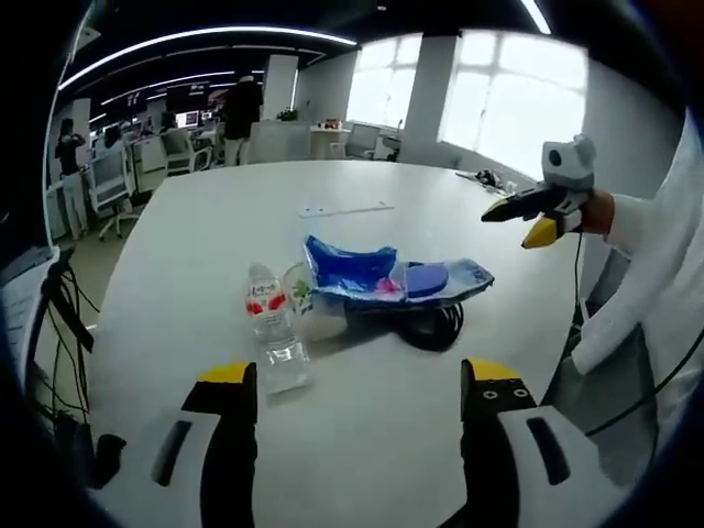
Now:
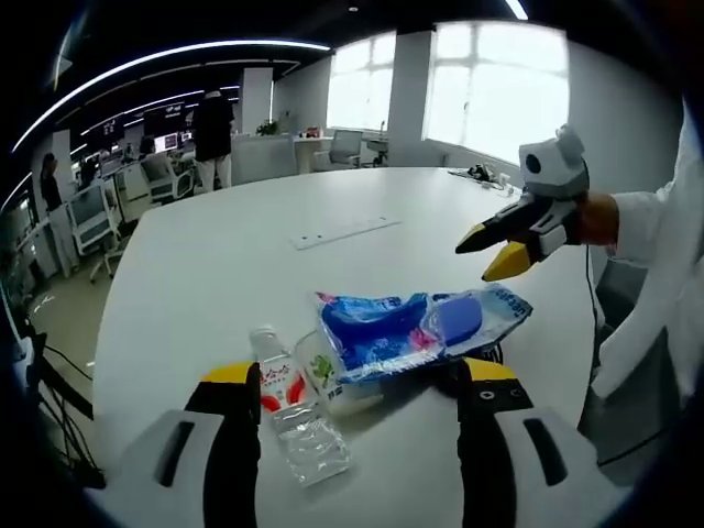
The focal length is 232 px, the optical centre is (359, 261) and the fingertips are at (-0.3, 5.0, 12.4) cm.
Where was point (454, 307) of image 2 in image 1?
[424, 271]
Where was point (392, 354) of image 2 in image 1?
[359, 290]
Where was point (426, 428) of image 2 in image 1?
[384, 363]
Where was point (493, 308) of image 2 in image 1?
[458, 276]
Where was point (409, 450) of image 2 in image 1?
[366, 378]
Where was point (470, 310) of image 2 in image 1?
[436, 274]
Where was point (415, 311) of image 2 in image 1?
[385, 263]
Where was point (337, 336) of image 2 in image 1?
[315, 260]
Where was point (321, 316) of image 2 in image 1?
[305, 244]
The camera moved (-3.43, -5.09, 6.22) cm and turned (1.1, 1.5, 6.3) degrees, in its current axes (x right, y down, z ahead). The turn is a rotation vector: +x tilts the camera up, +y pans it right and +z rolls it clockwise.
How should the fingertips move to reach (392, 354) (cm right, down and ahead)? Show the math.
Match in image 1: (359, 290)
Lens distortion: too large to triangulate
Depth ~ 20.3 cm
Right of the camera ~ 3.1 cm
Down from the camera ~ 8.7 cm
Offset = (right, down, depth) - fingertips = (3.1, 8.7, 20.3) - (-0.3, 5.0, 12.4) = (3.4, 3.7, 7.9) cm
Would the fingertips close on that exact spot? no
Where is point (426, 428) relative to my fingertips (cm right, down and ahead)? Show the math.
Match in image 1: (384, 363)
Lens distortion: too large to triangulate
Depth ~ 18.7 cm
Right of the camera ~ 6.9 cm
Down from the camera ~ 17.2 cm
Offset = (right, down, depth) - fingertips = (6.9, 17.2, 18.7) - (-0.3, 5.0, 12.4) = (7.2, 12.2, 6.3) cm
Would the fingertips close on that exact spot? no
